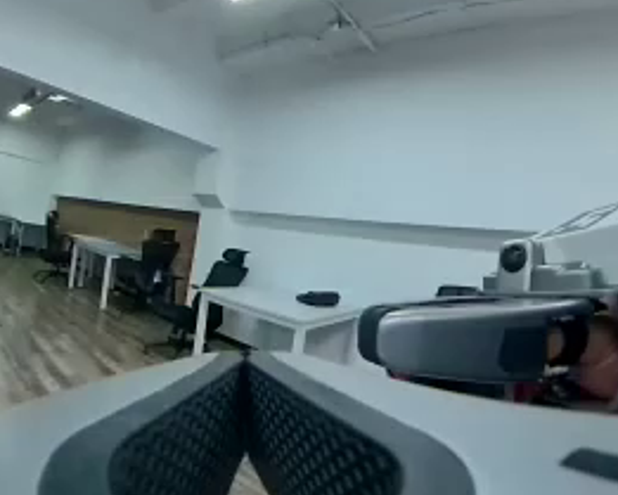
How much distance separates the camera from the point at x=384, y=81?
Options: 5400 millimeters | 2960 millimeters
2960 millimeters
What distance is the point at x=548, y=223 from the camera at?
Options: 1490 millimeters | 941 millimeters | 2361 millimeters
2361 millimeters
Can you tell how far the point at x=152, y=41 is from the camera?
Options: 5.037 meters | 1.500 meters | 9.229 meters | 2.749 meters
2.749 meters
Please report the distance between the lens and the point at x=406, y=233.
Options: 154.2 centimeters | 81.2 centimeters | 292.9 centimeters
292.9 centimeters
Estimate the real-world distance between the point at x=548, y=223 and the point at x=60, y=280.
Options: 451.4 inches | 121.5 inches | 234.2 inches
234.2 inches
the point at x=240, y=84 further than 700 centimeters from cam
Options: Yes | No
No
